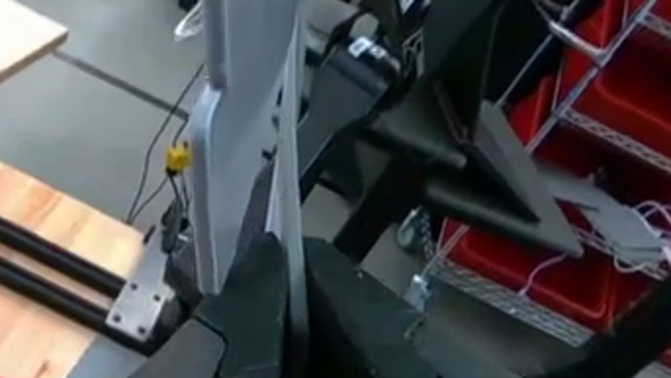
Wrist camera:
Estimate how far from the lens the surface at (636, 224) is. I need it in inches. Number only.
80.2
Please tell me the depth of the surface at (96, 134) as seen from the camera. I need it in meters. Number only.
2.301
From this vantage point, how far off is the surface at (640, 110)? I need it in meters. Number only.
1.915
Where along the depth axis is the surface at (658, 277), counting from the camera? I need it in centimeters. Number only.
222.6
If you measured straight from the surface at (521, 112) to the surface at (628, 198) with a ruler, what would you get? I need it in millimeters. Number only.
413
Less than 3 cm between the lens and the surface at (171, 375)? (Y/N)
N.
